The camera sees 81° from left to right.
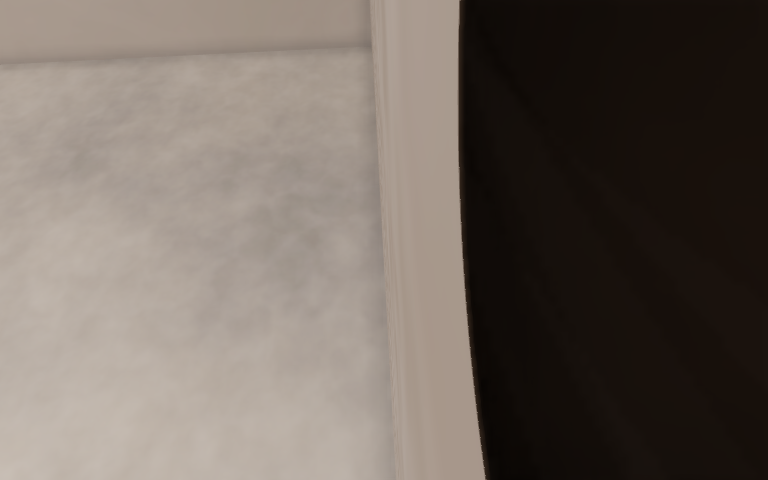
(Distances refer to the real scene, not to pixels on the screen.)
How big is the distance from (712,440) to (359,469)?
19.81 inches

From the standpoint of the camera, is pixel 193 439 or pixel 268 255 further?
pixel 268 255

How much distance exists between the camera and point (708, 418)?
14.7 cm

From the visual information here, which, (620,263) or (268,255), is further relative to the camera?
(268,255)

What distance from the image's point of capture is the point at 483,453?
1.671ft

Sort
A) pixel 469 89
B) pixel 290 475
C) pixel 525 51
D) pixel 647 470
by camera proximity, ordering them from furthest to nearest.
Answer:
1. pixel 290 475
2. pixel 469 89
3. pixel 525 51
4. pixel 647 470

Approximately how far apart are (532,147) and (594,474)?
7.62 inches

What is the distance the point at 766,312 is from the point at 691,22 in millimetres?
93

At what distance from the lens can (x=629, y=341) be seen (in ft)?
0.629

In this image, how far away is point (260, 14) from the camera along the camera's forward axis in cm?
101.2

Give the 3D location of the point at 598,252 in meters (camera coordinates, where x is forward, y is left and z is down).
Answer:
(0.215, -0.102, 0.006)

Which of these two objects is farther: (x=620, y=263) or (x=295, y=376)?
(x=295, y=376)

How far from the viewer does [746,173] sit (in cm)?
12.6

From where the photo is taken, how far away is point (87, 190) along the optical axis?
33.44 inches

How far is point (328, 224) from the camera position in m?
0.792

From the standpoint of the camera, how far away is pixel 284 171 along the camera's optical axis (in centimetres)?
86.5

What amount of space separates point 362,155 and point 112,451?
61.7 centimetres

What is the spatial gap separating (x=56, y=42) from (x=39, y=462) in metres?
0.928

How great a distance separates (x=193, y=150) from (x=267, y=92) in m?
0.215

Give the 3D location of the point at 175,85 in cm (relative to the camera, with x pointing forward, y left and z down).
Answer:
(102.1, 47.2, -35.0)

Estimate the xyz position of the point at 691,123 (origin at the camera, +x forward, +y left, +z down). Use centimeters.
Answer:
(14.7, -10.1, -3.8)

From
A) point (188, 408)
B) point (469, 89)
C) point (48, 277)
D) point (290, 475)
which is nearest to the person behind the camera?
point (469, 89)

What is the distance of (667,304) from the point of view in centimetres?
16.5
